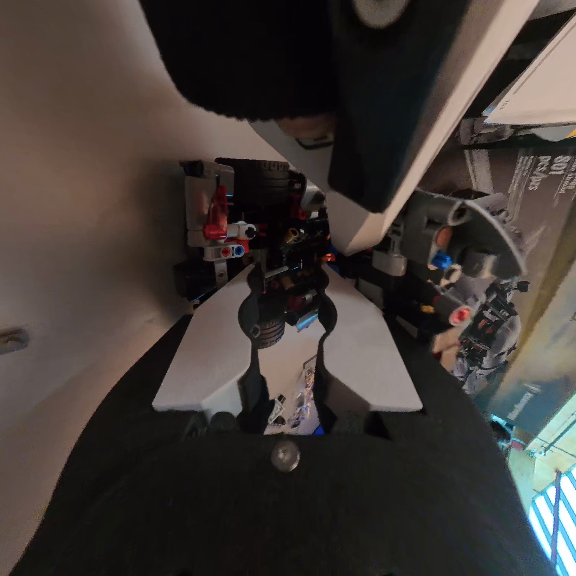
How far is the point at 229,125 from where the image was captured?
0.490 feet

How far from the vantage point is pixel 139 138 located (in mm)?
119

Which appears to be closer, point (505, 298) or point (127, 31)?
point (127, 31)

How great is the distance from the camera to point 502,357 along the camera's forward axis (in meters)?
0.346

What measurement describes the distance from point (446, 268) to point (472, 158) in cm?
29.8

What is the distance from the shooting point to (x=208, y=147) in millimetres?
144

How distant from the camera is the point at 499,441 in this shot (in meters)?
4.013

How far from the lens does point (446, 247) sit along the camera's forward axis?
7.7cm

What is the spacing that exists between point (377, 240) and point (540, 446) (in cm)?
711.6

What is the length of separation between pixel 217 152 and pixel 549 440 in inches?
275.68

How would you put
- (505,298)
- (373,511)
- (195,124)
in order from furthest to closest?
1. (505,298)
2. (195,124)
3. (373,511)

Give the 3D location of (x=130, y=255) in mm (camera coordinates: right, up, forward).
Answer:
(-86, 18, 132)

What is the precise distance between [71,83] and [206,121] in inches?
2.34

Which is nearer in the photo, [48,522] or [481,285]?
[48,522]

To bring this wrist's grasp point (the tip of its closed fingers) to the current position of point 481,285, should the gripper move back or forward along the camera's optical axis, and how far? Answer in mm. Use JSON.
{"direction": "forward", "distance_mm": 176}

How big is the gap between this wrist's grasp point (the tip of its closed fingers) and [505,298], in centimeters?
32.8

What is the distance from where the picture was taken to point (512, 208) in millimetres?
276

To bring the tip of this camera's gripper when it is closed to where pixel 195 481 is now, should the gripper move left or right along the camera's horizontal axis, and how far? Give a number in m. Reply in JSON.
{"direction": "left", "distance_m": 0.018}

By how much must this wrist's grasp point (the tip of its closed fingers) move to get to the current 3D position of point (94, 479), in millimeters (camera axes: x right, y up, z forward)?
(-40, -54, -104)

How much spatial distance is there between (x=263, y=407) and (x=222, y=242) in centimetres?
20.3

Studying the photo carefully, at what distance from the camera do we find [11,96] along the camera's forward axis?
0.289 feet

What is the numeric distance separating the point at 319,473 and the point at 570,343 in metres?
0.410

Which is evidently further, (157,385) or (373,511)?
(157,385)

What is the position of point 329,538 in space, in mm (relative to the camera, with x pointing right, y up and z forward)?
(7, -41, 39)

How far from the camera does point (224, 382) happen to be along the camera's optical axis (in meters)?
0.067

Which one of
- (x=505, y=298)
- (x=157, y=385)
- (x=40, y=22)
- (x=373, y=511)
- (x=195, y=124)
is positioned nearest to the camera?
(x=373, y=511)

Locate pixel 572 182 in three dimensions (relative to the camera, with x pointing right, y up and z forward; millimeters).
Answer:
(281, 104, 238)
